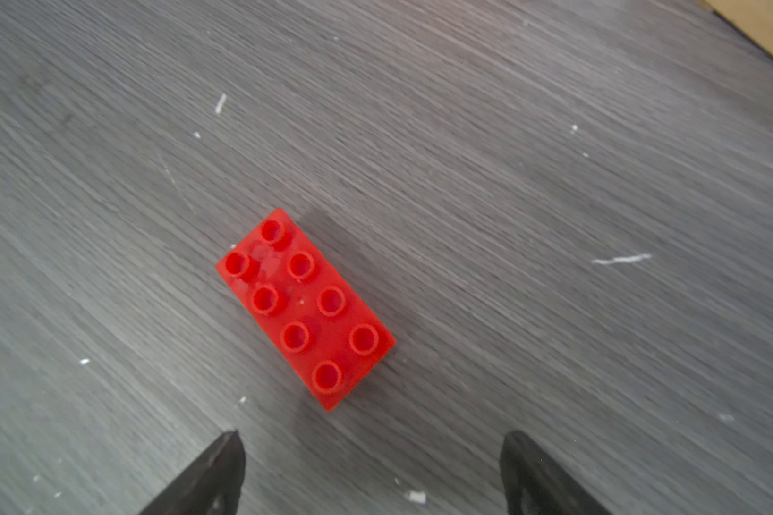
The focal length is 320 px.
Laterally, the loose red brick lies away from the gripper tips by 0.020 meters to the left.
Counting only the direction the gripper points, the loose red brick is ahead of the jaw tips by 0.025 meters.
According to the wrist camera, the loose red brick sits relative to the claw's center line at 0.032 meters up.
